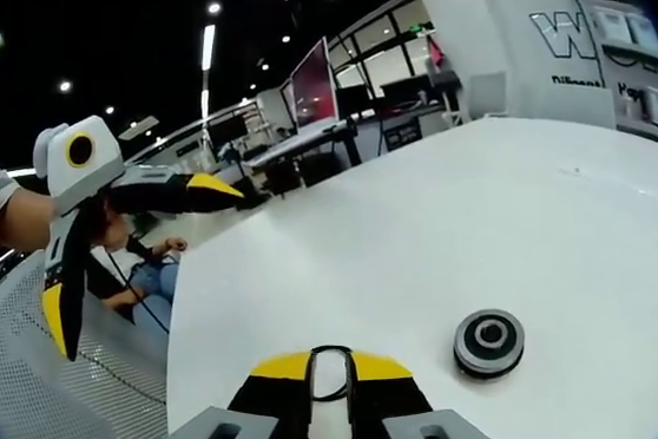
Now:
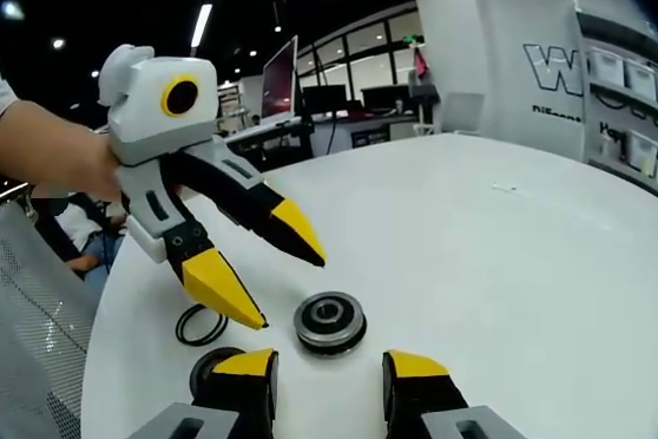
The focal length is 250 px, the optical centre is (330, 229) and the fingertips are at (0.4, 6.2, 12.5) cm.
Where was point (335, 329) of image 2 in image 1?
[500, 355]
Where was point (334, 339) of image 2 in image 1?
[504, 363]
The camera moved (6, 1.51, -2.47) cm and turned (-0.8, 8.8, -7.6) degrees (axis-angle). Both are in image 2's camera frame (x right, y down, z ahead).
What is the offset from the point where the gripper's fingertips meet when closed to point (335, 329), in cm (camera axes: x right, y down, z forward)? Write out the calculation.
Match in image 1: (500, 355)
Lens distortion: too large to triangulate
Estimated depth ≈ 13.2 cm
Right of the camera ≈ 0.3 cm
Down from the camera ≈ 5.6 cm
Offset = (right, down, depth) − fingertips = (0.3, 5.6, 13.2) − (0.4, 6.2, 12.5) = (-0.1, -0.6, 0.7) cm
Between the fingers? maybe
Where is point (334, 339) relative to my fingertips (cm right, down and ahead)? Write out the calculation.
Match in image 1: (504, 363)
Lens distortion: too large to triangulate
Estimated depth ≈ 12.6 cm
Right of the camera ≈ 0.2 cm
Down from the camera ≈ 6.0 cm
Offset = (right, down, depth) − fingertips = (0.2, 6.0, 12.6) − (0.4, 6.2, 12.5) = (-0.2, -0.2, 0.1) cm
Between the fingers? yes
